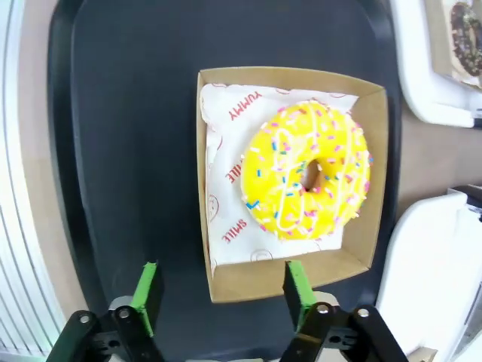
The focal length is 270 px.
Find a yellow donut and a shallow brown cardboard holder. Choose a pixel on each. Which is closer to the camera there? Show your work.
Yellow donut: at (309, 131), depth ~ 15.6 cm
Shallow brown cardboard holder: at (258, 279), depth ~ 19.2 cm
Compare the depths: 15.6 < 19.2
Closer: yellow donut
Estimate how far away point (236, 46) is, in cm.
17.2
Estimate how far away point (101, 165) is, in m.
0.168
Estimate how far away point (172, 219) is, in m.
0.188
